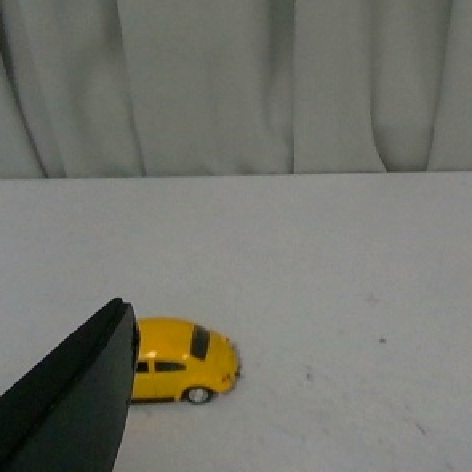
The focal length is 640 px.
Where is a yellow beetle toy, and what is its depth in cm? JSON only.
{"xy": [184, 360], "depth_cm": 35.1}
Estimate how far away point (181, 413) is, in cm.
39.1
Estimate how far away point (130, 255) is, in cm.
54.4
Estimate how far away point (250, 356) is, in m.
0.43
